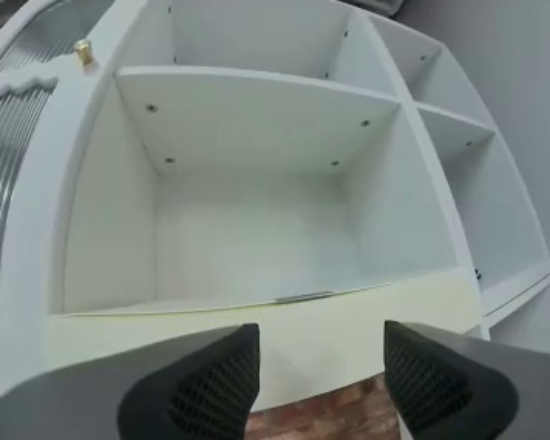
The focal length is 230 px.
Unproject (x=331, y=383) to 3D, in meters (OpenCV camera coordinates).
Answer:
(0.040, 0.132, 0.163)

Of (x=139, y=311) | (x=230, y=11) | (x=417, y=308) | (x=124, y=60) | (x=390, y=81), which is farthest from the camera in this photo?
(x=230, y=11)

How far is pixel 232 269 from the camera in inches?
16.47

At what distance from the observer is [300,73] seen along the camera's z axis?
1.805ft

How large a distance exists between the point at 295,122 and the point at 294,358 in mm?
305

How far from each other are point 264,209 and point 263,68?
371mm

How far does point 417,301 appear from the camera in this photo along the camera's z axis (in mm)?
194

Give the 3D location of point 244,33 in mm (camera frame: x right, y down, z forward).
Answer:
(-84, -416, 443)

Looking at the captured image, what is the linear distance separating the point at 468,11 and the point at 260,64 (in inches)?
36.77

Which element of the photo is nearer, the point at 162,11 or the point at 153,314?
the point at 153,314

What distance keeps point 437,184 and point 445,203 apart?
27 mm

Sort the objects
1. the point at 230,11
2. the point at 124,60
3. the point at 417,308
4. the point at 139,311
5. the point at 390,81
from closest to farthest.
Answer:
1. the point at 139,311
2. the point at 417,308
3. the point at 124,60
4. the point at 390,81
5. the point at 230,11

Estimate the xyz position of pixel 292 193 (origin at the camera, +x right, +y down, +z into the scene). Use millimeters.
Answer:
(36, -54, 483)

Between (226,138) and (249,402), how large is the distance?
0.347 metres

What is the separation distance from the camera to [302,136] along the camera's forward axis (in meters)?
0.370

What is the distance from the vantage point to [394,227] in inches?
13.20

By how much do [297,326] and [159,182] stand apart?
387 mm

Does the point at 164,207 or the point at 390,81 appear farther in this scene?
the point at 164,207

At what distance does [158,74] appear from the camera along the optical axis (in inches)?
9.22

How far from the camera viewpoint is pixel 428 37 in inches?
17.03

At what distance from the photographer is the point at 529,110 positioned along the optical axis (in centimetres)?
43.5

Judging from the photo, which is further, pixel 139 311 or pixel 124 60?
pixel 124 60

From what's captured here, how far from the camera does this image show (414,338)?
66 millimetres
